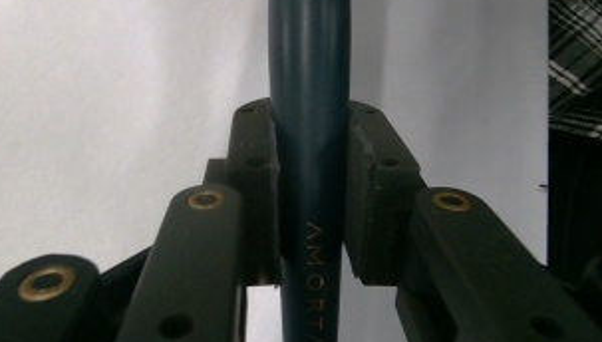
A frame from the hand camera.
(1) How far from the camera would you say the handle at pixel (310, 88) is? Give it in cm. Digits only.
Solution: 9.7
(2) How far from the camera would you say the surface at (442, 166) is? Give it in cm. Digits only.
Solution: 17.1
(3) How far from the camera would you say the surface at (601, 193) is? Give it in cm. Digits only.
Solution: 19.8
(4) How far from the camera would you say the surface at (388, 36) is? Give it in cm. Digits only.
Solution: 18.9
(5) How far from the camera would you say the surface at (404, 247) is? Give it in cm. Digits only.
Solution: 8.9
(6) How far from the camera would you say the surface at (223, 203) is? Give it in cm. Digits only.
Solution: 7.8
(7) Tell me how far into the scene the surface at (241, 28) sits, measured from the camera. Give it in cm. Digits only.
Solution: 18.6
